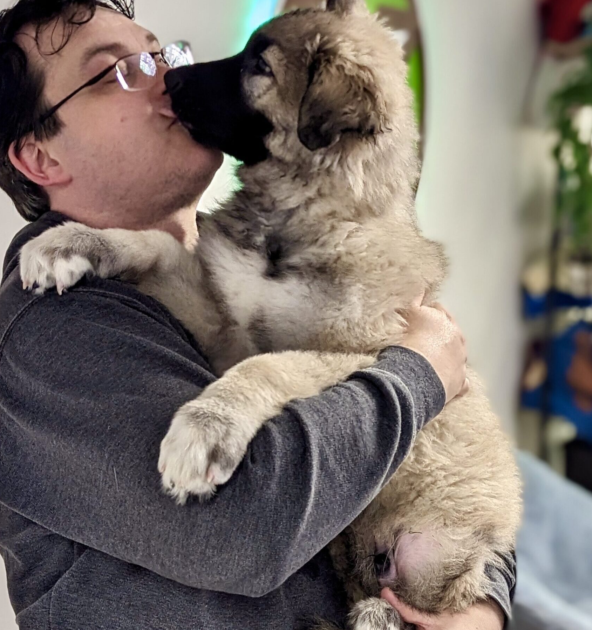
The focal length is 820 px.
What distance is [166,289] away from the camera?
146 cm

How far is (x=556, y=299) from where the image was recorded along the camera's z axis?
5.27 m

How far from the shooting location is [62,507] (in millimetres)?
1121

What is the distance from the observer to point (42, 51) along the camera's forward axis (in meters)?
1.43

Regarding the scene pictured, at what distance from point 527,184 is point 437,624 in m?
4.32

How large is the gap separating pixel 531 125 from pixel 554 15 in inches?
27.7

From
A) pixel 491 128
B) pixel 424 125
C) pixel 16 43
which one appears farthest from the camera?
pixel 491 128

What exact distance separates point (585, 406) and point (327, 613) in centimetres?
413

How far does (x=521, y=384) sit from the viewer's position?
541 centimetres

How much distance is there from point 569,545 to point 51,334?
3472mm

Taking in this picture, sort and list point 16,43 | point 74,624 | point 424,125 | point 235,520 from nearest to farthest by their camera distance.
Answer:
point 235,520, point 74,624, point 16,43, point 424,125

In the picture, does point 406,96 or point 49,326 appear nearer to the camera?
point 49,326

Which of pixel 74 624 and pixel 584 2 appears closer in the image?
pixel 74 624

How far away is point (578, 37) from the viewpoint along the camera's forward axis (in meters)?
5.26

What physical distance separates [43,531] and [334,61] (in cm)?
91

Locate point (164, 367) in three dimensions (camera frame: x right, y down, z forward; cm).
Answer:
(-18, 7, 114)

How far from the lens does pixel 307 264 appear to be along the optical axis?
1.42 m

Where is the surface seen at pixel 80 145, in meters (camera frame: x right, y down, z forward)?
(-0.38, -0.30, 1.47)

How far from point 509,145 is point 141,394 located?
4154 mm

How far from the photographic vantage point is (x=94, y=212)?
155 cm

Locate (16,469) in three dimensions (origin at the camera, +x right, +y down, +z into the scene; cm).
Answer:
(-40, 22, 118)

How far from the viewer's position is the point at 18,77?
1.42 m
